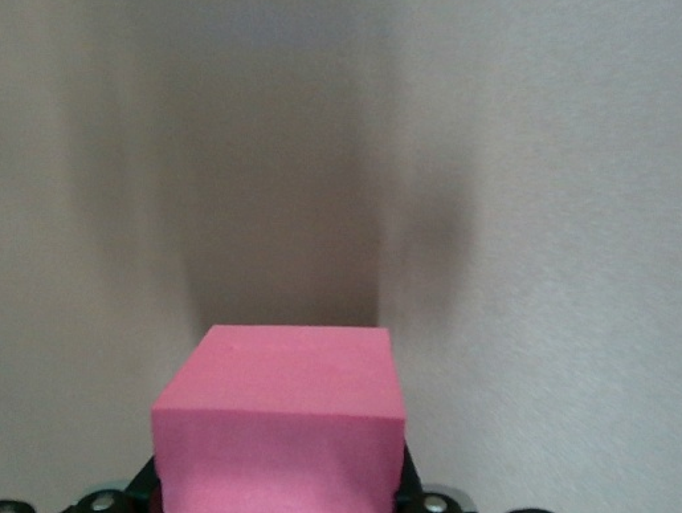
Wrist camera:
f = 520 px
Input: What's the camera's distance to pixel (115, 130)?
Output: 188 millimeters
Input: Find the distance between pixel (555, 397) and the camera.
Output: 179 millimeters
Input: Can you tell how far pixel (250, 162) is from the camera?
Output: 181 millimeters
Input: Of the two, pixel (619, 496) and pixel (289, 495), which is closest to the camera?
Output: pixel (289, 495)
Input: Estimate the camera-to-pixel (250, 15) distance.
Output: 170 millimeters
